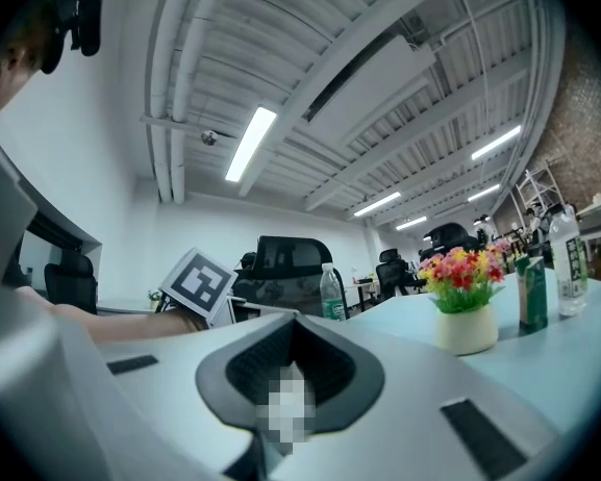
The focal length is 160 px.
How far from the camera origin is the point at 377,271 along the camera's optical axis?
7.126 feet

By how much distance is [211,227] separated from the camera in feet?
8.415

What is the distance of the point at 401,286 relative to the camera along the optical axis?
209.6cm

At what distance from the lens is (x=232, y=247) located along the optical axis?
2.677 m

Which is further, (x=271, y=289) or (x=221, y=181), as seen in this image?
(x=221, y=181)

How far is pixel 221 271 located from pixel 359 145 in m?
2.927

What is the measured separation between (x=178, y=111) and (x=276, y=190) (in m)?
2.378

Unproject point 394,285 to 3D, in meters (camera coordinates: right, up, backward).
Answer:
(1.400, -0.687, -2.119)

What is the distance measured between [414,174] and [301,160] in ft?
9.290

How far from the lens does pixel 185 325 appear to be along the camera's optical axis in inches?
5.75

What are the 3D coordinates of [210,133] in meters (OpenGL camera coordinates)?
(-1.026, 1.215, -1.425)

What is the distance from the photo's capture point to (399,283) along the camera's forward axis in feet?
6.917

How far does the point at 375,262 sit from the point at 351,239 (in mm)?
1008

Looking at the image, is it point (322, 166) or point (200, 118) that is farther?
point (322, 166)

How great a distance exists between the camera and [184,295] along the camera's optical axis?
0.480ft

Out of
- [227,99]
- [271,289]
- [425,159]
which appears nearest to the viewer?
[271,289]

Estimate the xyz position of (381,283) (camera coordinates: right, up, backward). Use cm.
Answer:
(120.0, -64.7, -214.9)

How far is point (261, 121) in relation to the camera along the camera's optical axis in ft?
4.084

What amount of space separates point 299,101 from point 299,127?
558 mm

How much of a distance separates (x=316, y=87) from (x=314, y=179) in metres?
1.897

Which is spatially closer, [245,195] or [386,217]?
[245,195]

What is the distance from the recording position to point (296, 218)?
3528 mm

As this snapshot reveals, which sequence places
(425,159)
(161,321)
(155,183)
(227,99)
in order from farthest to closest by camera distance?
(425,159), (155,183), (227,99), (161,321)
